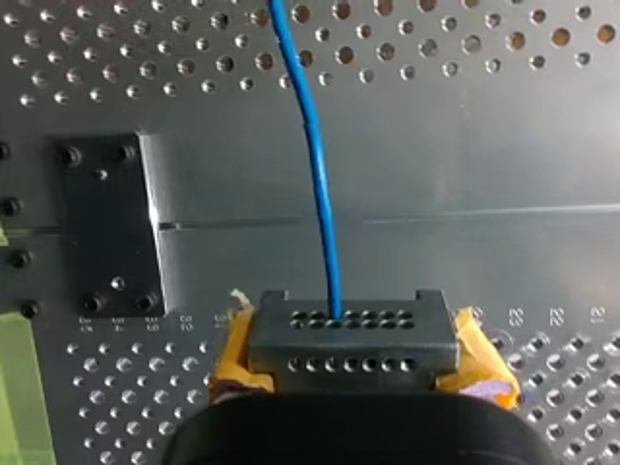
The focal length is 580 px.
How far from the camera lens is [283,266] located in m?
0.314

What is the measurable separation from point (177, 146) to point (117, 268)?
0.076m

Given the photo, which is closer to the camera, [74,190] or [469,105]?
[469,105]

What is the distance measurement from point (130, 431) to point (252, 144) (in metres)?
0.188

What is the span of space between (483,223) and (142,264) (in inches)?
7.21

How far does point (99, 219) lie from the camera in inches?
12.71

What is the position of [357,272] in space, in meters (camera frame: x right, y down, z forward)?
(0.025, 0.021, 0.307)

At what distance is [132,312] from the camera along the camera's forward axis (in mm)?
330

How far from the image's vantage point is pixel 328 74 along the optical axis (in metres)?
0.291

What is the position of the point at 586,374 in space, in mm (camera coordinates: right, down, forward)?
(145, 75, 298)

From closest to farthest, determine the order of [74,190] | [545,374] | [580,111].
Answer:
1. [580,111]
2. [545,374]
3. [74,190]

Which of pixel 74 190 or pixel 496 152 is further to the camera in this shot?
pixel 74 190

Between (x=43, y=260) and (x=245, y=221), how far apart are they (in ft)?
0.391

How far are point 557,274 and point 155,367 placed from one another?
0.228 metres

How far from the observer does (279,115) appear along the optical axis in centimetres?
29.7

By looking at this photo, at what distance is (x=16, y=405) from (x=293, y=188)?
0.718ft

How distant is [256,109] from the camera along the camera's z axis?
29.8cm

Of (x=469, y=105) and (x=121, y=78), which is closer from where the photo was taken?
(x=469, y=105)

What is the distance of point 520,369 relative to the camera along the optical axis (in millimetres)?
303

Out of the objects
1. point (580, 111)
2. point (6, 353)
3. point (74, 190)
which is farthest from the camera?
point (6, 353)

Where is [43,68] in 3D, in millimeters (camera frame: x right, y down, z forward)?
(-137, -84, 313)

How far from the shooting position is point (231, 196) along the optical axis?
1.020 feet

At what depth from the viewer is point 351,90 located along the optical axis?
28.8 cm
